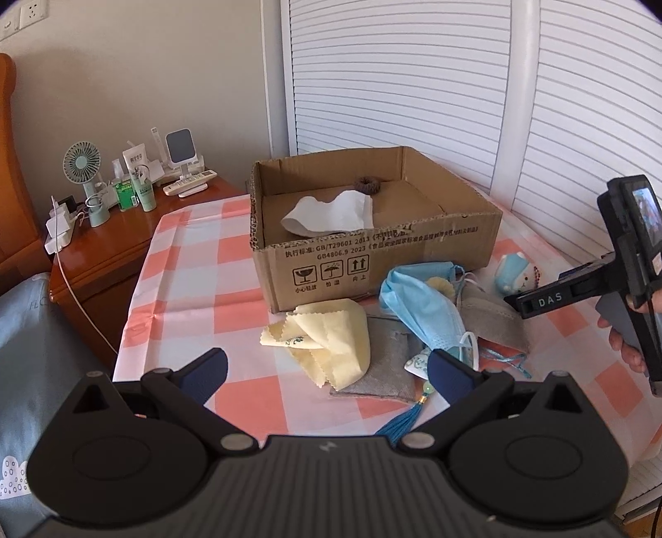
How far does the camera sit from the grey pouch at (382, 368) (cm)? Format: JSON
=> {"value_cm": 22.5}
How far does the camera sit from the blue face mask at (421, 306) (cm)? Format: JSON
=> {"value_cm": 22.0}
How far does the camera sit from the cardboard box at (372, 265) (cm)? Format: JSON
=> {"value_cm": 27.8}
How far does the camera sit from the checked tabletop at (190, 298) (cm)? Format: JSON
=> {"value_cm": 30.9}
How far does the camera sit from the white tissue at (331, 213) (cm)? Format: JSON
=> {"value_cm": 37.2}
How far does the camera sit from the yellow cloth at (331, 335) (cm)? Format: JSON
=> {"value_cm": 23.0}
